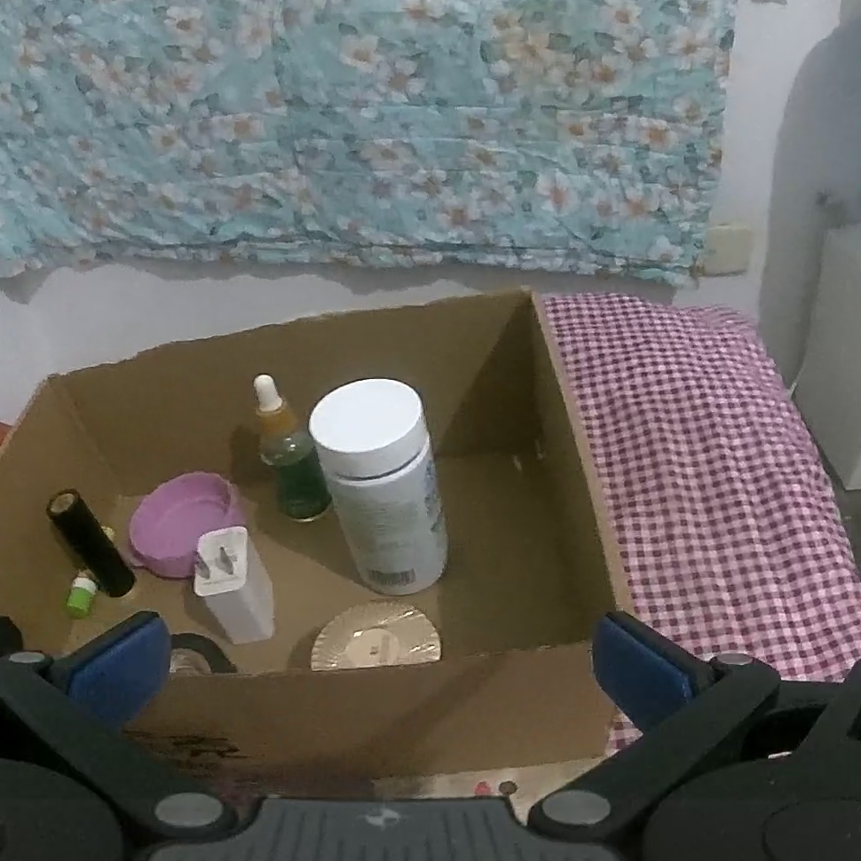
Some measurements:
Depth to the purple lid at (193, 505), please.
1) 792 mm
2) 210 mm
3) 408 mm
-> 3)
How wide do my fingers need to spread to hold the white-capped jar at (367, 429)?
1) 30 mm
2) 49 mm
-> 2)
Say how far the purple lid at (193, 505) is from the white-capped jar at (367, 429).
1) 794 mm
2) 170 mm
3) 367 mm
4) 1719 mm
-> 2)
